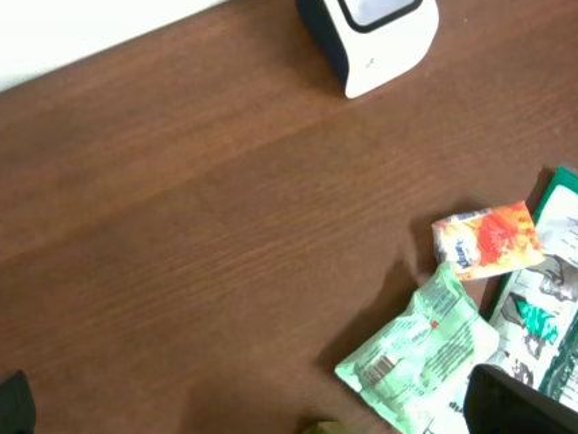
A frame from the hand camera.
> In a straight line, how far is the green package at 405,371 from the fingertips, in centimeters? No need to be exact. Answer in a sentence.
The green package at 405,371 is located 28 centimeters from the end effector's fingertips.
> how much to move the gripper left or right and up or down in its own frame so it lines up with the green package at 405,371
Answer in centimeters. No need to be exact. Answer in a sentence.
To line the gripper up with the green package at 405,371 in its own frame, it should move 12 centimeters to the right and 17 centimeters down.
